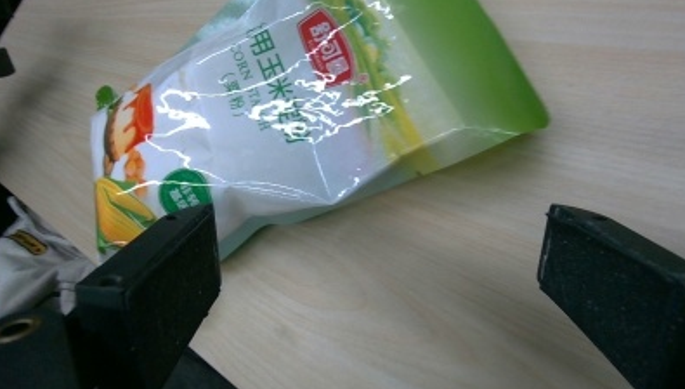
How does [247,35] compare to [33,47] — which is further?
[33,47]

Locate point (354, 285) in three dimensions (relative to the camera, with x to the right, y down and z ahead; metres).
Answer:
(0.005, 0.039, 0.163)

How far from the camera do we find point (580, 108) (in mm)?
142

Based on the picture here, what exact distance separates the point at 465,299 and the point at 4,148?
46.8 cm

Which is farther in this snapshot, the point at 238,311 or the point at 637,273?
the point at 238,311

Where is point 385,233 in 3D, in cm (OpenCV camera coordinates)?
(1.9, 1.7, 16.4)

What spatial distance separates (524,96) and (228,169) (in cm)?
12.2

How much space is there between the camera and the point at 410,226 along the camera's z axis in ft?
0.523

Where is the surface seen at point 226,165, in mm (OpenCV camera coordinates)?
(-50, -12, 162)

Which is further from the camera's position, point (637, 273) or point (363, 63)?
point (363, 63)

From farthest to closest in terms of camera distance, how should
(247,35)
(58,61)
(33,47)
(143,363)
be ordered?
(33,47), (58,61), (247,35), (143,363)

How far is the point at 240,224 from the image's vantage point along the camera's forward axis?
0.557ft

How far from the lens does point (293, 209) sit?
160mm

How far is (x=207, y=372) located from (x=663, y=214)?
0.197 meters

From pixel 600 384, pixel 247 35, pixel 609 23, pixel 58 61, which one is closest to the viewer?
pixel 600 384

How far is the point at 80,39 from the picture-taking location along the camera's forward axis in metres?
0.383

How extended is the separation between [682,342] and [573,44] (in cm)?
13.1

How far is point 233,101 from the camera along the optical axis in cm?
16.7

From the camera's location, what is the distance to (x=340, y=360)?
0.509 ft

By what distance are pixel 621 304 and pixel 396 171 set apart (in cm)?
8.8

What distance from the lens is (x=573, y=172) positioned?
5.38 inches

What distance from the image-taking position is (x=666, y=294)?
2.39 inches

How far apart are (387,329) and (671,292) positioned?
0.342 feet
